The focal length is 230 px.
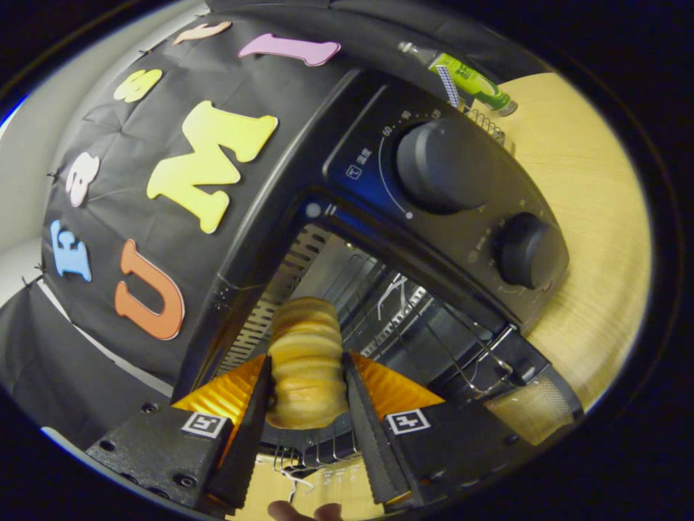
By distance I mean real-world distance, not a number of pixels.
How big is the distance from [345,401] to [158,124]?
0.83 m

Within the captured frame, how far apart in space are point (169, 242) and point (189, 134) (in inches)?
13.62

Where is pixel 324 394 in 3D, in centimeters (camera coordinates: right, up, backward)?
(-0.8, -7.7, -9.9)

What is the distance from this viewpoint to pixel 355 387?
3.83 inches

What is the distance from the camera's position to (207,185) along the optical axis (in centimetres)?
45.5

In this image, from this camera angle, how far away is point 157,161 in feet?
1.38

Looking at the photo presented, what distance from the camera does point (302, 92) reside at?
43.0cm

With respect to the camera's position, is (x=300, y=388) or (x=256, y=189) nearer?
(x=300, y=388)

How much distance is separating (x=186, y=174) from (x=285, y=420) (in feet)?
2.01

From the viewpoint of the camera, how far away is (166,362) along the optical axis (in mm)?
494

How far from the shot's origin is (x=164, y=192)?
440 millimetres

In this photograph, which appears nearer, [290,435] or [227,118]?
[290,435]

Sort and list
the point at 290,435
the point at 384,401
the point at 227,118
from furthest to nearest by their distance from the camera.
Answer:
1. the point at 227,118
2. the point at 290,435
3. the point at 384,401

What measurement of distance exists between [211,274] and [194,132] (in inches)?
17.42

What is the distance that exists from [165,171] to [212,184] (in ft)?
0.56

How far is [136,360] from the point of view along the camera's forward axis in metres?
0.47

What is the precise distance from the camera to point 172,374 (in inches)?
19.74

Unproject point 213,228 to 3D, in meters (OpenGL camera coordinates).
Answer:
(-0.304, 0.088, -0.470)

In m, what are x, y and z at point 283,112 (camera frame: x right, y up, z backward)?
(-0.133, 0.415, -0.439)

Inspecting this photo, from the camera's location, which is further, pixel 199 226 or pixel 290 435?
pixel 199 226

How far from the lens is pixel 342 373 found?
0.394 feet

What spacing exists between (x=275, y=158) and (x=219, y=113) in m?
0.25

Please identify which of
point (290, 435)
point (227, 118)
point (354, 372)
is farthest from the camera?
point (227, 118)
